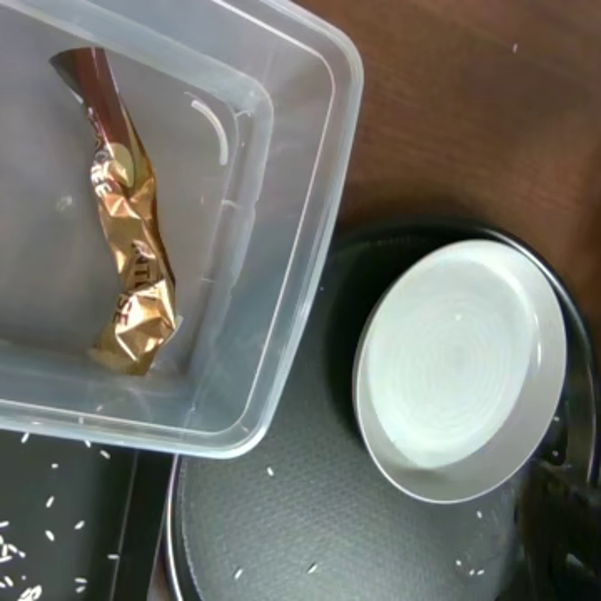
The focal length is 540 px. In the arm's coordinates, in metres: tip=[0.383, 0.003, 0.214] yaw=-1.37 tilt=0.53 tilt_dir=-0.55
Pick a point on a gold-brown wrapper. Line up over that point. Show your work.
Gold-brown wrapper: pixel (141, 328)
Where the gripper would land: (113, 338)
Offset right in the picture ≈ 0.013 m
Offset up in the picture ≈ 0.005 m
Picture right, in the arm's axes = (cos(yaw), sin(yaw)) = (cos(-1.37), sin(-1.37)) = (0.199, -0.980)
Picture up, in the arm's axes = (-sin(yaw), cos(yaw)) = (0.980, 0.199)
Move = offset right * picture right + offset up * picture up = 0.013 * (0.199, -0.980) + 0.005 * (0.980, 0.199) = (0.007, -0.012) m
Goal = tip + move = (0.383, 0.003) + (0.007, -0.012) = (0.390, -0.009) m
Distance to move = sqrt(0.007^2 + (-0.012)^2) = 0.014 m
Lined up to begin with (within 0.02 m)? 0.014 < 0.02, so yes
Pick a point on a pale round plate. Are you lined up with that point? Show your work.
Pale round plate: pixel (459, 368)
Where the gripper would land: (113, 338)
Offset right in the picture ≈ 0.252 m
Offset up in the picture ≈ -0.037 m
Picture right, in the arm's axes = (cos(yaw), sin(yaw)) = (cos(-1.37), sin(-1.37)) = (0.199, -0.980)
Picture up, in the arm's axes = (-sin(yaw), cos(yaw)) = (0.980, 0.199)
Move = offset right * picture right + offset up * picture up = 0.252 * (0.199, -0.980) + (-0.037) * (0.980, 0.199) = (0.014, -0.254) m
Goal = tip + move = (0.383, 0.003) + (0.014, -0.254) = (0.397, -0.251) m
Distance to move = sqrt(0.014^2 + (-0.254)^2) = 0.254 m
Lined up (within 0.02 m)? 0.254 >= 0.02, so no
